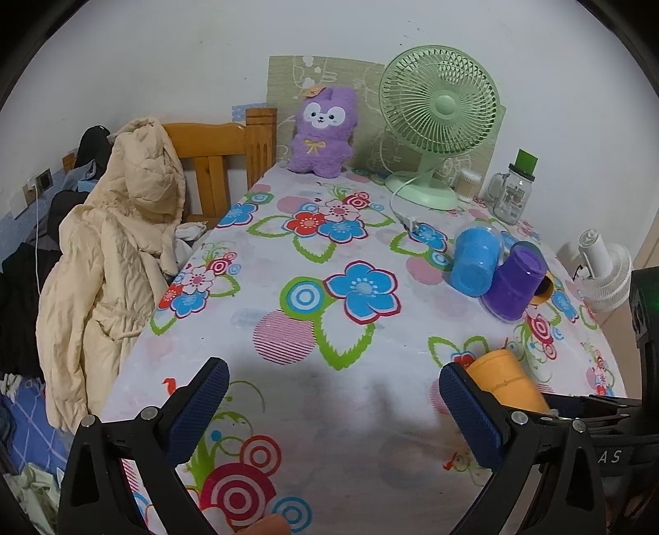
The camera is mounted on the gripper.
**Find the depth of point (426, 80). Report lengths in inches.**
approximately 11.0 inches

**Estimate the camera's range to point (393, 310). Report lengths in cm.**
approximately 25.8 centimetres

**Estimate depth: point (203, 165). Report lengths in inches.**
approximately 22.3 inches

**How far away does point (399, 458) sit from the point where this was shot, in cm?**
approximately 15.2 centimetres

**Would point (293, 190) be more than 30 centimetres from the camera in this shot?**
yes

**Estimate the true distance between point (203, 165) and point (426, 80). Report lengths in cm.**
approximately 57.6 centimetres

